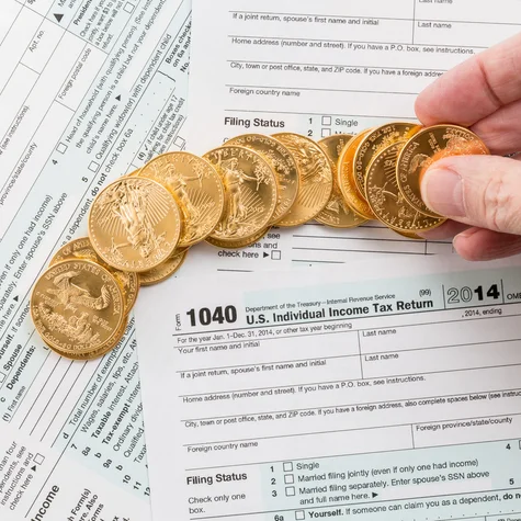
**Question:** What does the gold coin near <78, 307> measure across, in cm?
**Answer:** About 3.3 centimetres

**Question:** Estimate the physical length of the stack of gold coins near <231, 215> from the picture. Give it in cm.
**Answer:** About 15.1 centimetres

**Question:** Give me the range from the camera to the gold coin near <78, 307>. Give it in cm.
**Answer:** About 31.3 centimetres

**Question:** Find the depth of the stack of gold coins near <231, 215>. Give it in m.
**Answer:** About 0.312 metres

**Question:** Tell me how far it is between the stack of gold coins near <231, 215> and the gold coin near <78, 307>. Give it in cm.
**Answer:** About 5.9 centimetres

